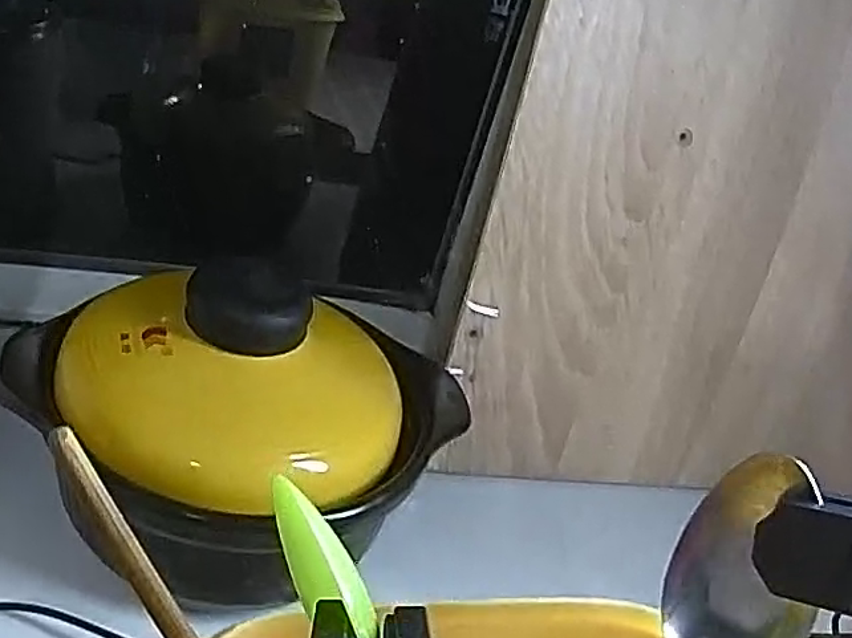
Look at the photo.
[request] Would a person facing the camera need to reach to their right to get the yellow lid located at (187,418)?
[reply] yes
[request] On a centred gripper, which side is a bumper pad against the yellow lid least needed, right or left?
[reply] right
